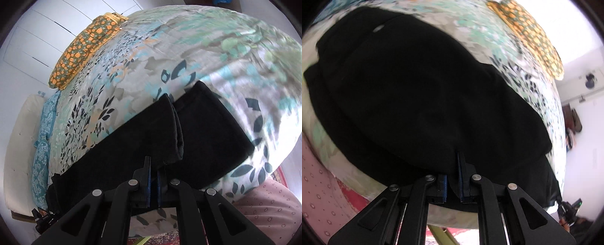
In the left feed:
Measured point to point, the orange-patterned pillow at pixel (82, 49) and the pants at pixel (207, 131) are 109.9 centimeters apart.
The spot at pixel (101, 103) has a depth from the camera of 34.6 centimeters.
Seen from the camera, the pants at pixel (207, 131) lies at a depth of 12.8 centimeters.
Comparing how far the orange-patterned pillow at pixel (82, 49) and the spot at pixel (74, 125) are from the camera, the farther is the orange-patterned pillow at pixel (82, 49).
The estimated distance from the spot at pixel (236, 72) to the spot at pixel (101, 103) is 36.9 centimeters.
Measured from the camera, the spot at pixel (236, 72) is 13.8 centimeters away.
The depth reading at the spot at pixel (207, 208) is 5.1 centimeters.
